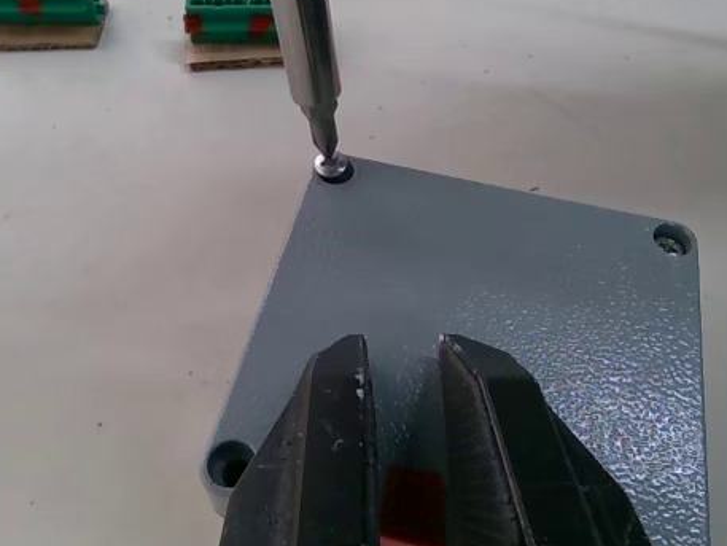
i need the depth for the point at column 463, row 401
(Unit: centimeters)
=> 8.2 centimetres
What's the distance to the point at column 586, row 352 from the camera position (centimeters)?
=> 10.7 centimetres
Could you estimate how far the point at column 298, row 306 is from the camera (centimeters)?
=> 11.0 centimetres
Determine whether the point at column 522, row 69 is positioned farther from the camera than the point at column 648, row 290. True or false?
=> true
distance from camera to the point at column 290, row 443 (centimeters)?
=> 7.1 centimetres
